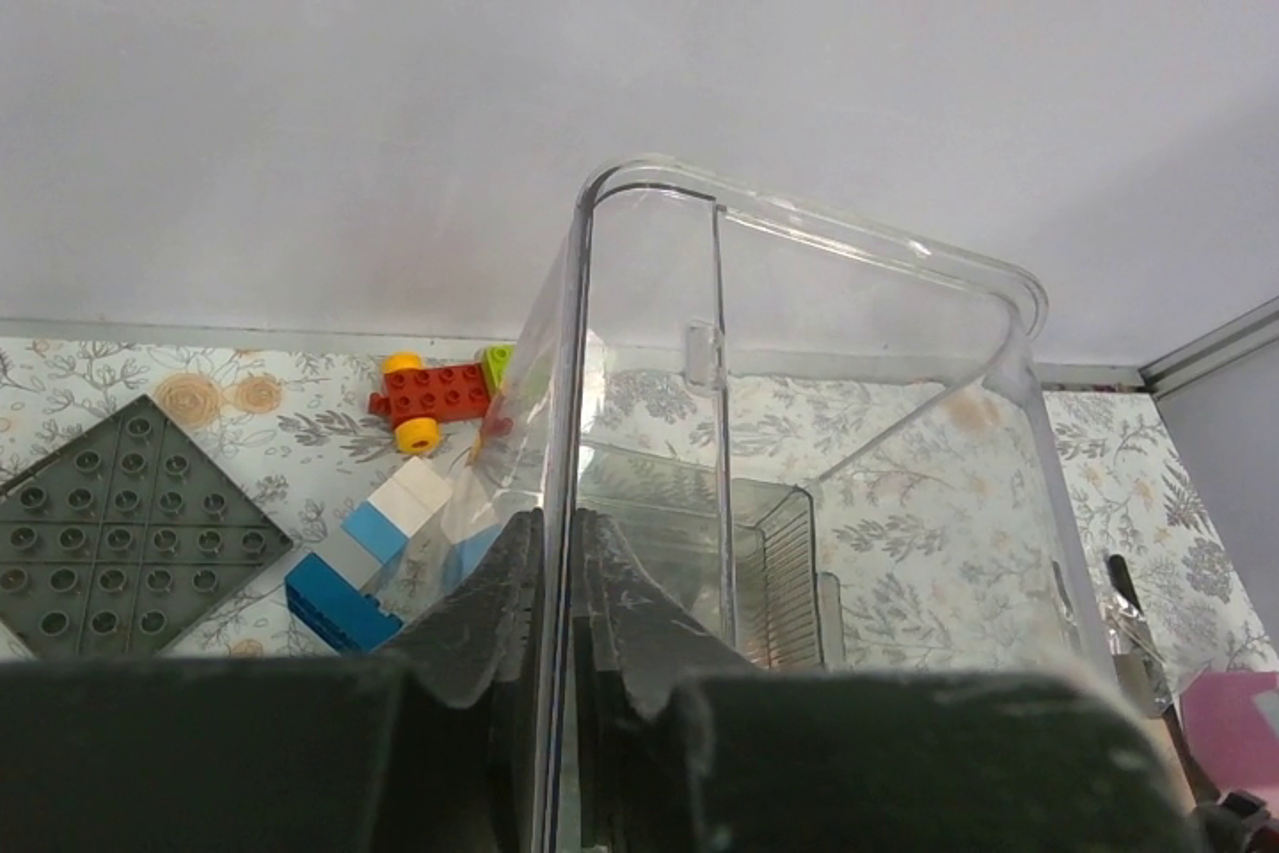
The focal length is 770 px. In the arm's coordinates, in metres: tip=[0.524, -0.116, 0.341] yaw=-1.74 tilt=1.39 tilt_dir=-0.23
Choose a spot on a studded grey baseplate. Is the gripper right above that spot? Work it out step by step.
Studded grey baseplate: pixel (121, 537)
Going straight down, the gripper lands at: (395, 739)
Offset right in the picture: about -0.159 m
Offset up in the picture: about 0.096 m
Picture right, in the arm's axes = (cos(yaw), sin(yaw)) = (cos(-1.74), sin(-1.74)) = (-0.168, -0.986)
Picture up, in the arm's axes = (-sin(yaw), cos(yaw)) = (0.986, -0.168)
Move = offset right * picture right + offset up * picture up = -0.159 * (-0.168, -0.986) + 0.096 * (0.986, -0.168) = (0.121, 0.141) m
Target = tip + move = (0.524, -0.116) + (0.121, 0.141) = (0.645, 0.025) m
Length of the move = sqrt(0.121^2 + 0.141^2) = 0.186 m
Lined up (within 0.02 m)? 0.186 >= 0.02, so no
